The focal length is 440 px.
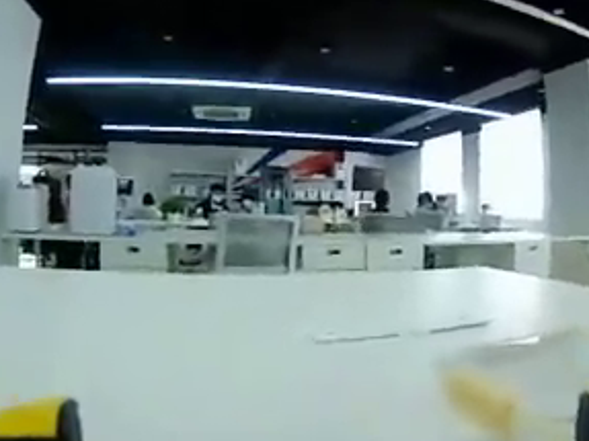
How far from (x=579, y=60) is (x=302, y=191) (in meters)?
3.850

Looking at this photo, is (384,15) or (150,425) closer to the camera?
(150,425)

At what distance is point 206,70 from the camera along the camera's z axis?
475.7 cm

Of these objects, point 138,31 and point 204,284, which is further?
point 138,31

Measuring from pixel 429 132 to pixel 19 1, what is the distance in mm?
5353

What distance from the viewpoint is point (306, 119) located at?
5806 millimetres

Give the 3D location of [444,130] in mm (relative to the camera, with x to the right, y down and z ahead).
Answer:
(2163, -1304, 5903)

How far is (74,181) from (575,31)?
4265 millimetres

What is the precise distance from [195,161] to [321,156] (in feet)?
5.703

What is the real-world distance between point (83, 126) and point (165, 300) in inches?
223.93

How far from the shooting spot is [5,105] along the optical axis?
2727mm

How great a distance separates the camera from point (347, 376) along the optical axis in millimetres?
446

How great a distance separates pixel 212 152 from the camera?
593.1 centimetres

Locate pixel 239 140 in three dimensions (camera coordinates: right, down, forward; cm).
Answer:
(-78.8, -112.3, 599.9)

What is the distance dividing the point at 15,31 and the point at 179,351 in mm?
3449

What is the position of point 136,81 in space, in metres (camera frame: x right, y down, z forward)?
(-1.953, -1.679, 4.846)

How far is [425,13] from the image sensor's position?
3393 millimetres

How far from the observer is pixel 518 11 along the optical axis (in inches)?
123.21

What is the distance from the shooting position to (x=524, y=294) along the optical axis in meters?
0.856

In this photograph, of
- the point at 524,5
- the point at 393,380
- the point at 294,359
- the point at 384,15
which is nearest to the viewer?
the point at 393,380

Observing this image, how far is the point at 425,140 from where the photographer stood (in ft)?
19.394

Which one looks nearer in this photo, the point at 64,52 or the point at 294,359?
the point at 294,359

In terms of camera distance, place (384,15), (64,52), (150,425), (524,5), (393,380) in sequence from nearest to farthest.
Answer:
1. (150,425)
2. (393,380)
3. (524,5)
4. (384,15)
5. (64,52)
